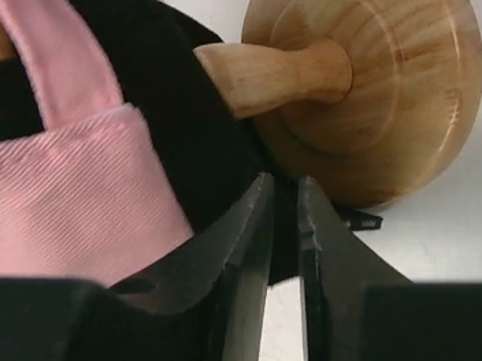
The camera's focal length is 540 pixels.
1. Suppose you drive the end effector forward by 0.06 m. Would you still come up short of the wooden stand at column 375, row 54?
Yes.
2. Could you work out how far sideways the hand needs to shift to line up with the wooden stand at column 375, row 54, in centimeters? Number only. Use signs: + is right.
+4.1
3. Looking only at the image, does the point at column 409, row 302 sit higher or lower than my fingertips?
Lower.
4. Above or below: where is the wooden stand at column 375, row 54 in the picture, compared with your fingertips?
Above.
